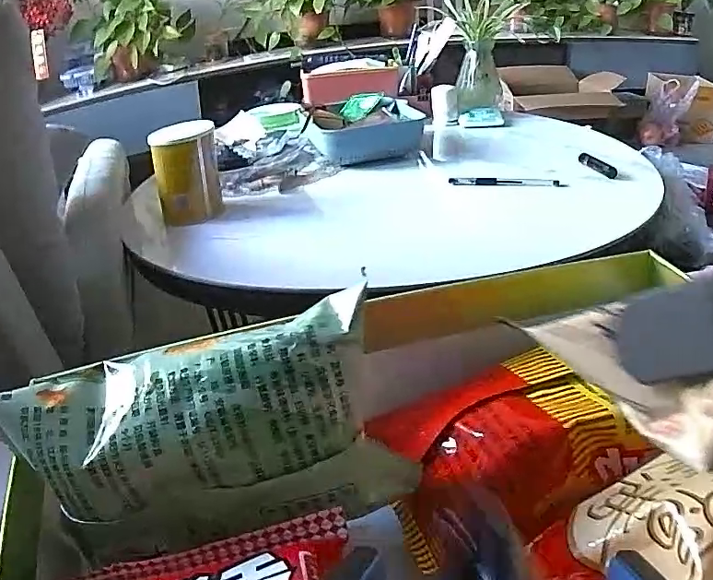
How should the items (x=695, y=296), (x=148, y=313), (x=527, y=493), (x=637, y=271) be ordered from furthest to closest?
1. (x=148, y=313)
2. (x=637, y=271)
3. (x=527, y=493)
4. (x=695, y=296)

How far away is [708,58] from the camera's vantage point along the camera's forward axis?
8.327 ft

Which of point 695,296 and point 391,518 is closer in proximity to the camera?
point 695,296

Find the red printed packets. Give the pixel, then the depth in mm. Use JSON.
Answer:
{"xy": [492, 431], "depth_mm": 231}

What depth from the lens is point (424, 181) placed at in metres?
0.890

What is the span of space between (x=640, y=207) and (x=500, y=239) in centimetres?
19.8

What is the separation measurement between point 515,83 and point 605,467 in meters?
2.199

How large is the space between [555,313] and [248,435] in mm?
156

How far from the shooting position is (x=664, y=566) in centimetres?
15.2

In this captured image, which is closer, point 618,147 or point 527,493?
point 527,493

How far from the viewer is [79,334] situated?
620 millimetres

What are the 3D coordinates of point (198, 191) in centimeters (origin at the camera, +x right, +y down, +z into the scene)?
(-19.6, -12.4, 83.5)

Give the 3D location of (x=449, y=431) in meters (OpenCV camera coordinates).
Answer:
(0.033, 0.050, 0.243)

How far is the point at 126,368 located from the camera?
202 millimetres

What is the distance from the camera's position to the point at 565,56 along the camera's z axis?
238.0 cm

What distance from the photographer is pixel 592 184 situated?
0.845 m

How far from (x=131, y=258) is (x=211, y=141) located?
0.551ft

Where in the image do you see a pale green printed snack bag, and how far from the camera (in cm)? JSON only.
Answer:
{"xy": [197, 420], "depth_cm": 18.7}

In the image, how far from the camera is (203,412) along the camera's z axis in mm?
188

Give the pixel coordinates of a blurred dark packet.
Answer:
(482, 577)
